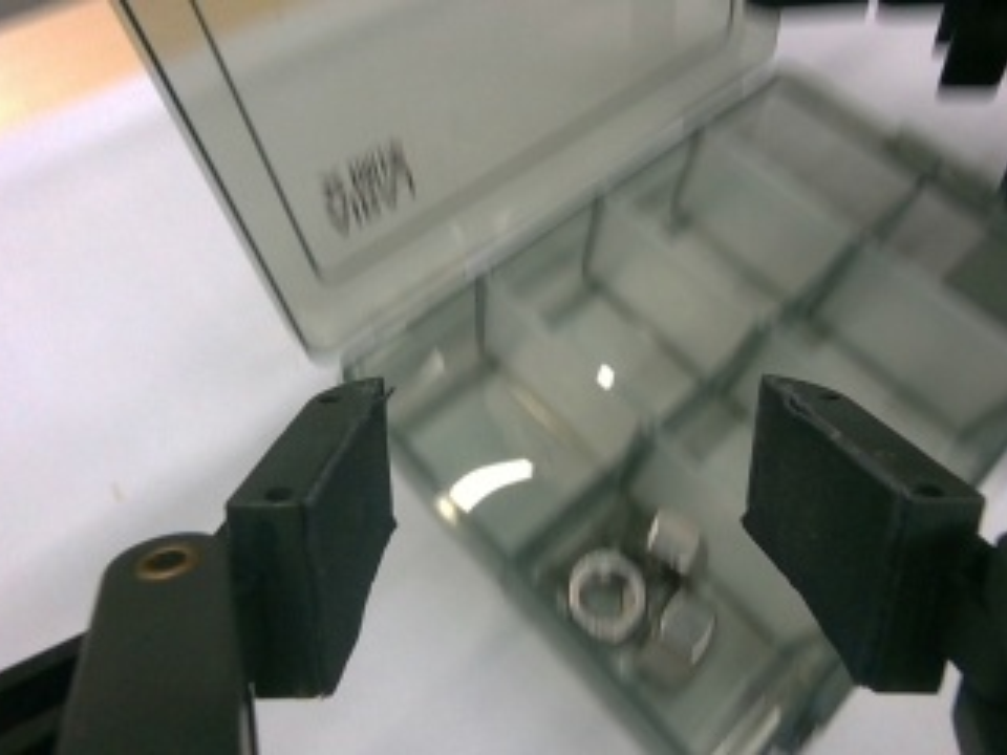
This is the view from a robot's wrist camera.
**Question:** Is the shiny steel nut at [675, 533] more than 1.2 in wide, edge to edge?
**Answer:** no

